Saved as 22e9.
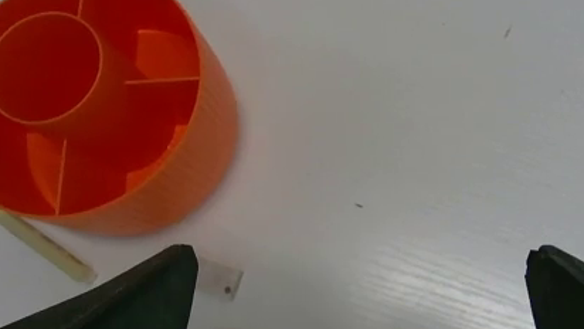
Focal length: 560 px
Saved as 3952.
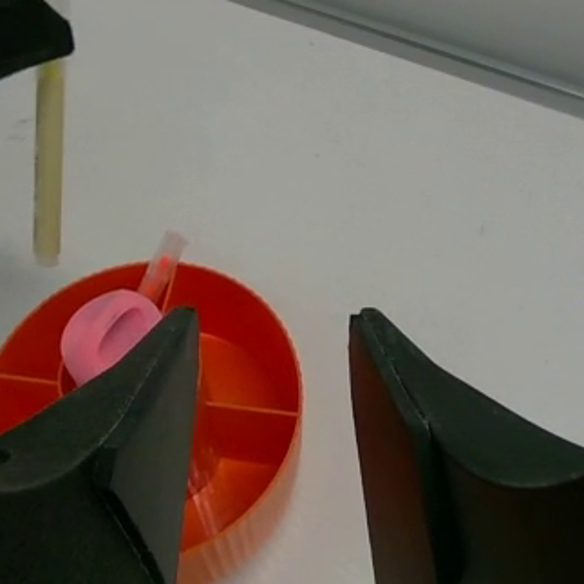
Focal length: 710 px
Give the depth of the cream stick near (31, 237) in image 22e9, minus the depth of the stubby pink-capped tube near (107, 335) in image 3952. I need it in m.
0.105m.
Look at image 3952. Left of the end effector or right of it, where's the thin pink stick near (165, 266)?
Left.
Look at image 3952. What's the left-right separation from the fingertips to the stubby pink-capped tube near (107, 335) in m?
Left: 0.065m.
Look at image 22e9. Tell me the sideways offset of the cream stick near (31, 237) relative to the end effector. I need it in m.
Left: 0.226m.
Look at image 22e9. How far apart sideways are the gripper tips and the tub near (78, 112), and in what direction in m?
Left: 0.140m.
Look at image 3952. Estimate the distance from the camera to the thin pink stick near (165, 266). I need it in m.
0.358m.
